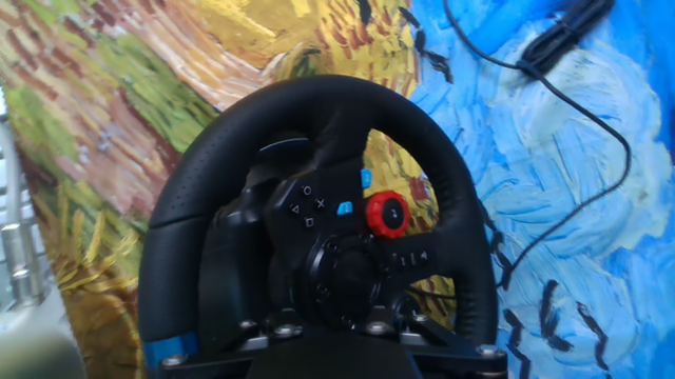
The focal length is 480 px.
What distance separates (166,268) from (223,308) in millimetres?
123

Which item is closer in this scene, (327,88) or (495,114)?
(327,88)

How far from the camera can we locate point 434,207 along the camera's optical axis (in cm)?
46.9

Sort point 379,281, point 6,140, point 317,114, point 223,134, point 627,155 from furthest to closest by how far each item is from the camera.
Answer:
1. point 6,140
2. point 627,155
3. point 379,281
4. point 317,114
5. point 223,134

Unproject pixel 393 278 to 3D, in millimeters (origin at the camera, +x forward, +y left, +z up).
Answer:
(339, -38, -67)

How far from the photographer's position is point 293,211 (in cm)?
29.4

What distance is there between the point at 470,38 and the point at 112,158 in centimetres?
38.4

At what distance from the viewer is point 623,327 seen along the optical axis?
450 mm

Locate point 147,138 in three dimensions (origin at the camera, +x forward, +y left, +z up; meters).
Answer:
(0.500, 0.202, 0.049)

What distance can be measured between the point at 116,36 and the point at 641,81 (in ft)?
1.697

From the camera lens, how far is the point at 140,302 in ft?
0.771

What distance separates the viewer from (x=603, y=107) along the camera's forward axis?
0.443 meters

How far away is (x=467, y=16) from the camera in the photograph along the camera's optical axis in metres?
0.455

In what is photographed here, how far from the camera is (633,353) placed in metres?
0.450

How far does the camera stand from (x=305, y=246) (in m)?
0.302

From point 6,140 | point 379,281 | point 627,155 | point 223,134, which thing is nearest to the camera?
point 223,134

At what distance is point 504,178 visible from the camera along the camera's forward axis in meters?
0.458

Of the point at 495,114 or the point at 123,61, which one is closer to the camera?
the point at 495,114

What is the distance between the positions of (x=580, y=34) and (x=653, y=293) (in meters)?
0.250

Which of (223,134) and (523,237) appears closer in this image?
(223,134)

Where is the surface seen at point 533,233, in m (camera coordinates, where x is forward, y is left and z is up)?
(0.457, -0.184, -0.046)

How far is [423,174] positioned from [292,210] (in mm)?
211

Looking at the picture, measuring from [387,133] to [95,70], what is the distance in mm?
341
